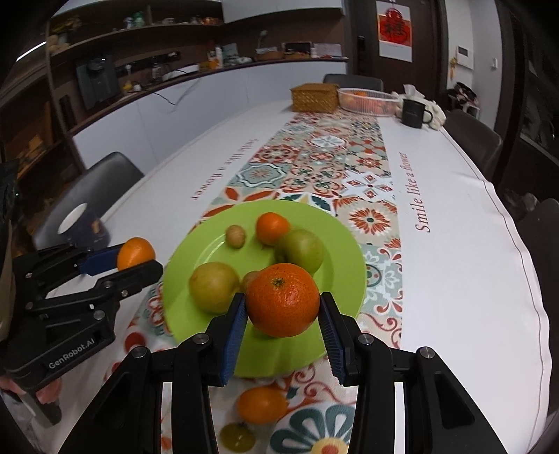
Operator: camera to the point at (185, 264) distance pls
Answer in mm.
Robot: 237
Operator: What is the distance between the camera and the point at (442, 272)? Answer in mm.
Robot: 210
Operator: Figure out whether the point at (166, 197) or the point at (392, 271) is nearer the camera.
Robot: point at (392, 271)
